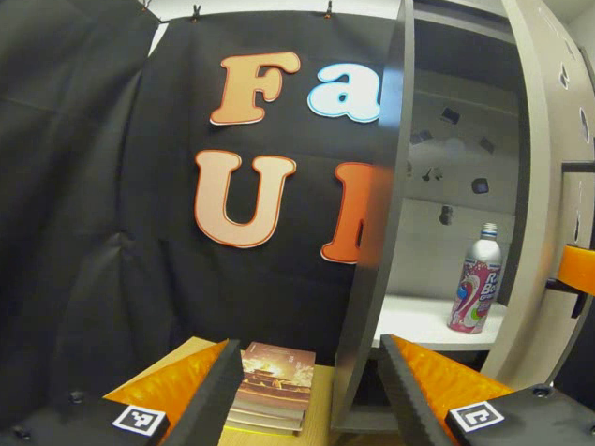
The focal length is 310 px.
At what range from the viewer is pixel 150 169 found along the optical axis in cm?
86.7

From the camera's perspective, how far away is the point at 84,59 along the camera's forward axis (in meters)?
0.605

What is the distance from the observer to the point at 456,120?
23.48 inches

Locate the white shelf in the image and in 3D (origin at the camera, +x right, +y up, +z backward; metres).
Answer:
(425, 322), at (0.217, -0.196, -0.453)

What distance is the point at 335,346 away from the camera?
2.602ft

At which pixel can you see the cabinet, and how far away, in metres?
[385, 222], 0.366 metres

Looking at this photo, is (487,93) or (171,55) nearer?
(487,93)

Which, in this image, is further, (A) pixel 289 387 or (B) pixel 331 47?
(B) pixel 331 47

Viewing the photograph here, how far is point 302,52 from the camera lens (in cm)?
84.0

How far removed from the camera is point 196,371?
114 mm

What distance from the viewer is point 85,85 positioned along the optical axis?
644mm

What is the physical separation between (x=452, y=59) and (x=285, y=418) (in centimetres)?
89.3

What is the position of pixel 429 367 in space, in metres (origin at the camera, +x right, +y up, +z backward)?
(0.058, -0.074, -0.110)

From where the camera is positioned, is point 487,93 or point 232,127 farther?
point 232,127

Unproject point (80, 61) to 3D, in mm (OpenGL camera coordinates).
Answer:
(-661, 533, -590)

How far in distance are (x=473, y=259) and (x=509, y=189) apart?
12.50 inches

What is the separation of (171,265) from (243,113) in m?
0.585

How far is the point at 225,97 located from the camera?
2.819 ft

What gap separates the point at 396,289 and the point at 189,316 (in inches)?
25.51
